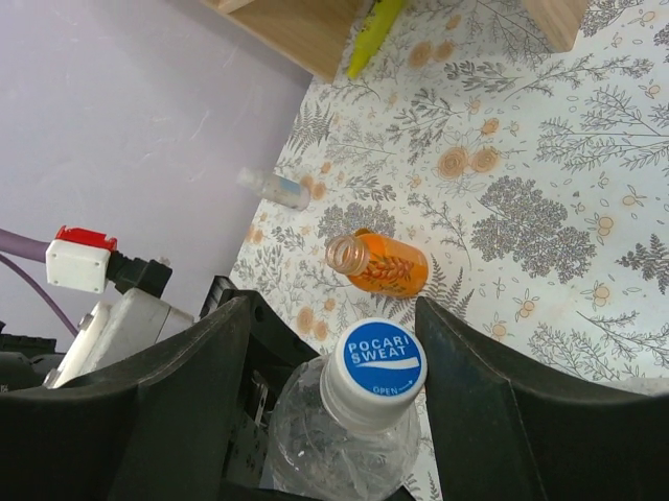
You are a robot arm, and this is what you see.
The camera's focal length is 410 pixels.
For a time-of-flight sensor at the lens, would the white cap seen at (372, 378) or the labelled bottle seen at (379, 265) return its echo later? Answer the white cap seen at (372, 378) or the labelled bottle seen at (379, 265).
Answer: the labelled bottle
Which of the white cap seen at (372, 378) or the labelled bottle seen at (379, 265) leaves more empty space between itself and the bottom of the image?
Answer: the labelled bottle
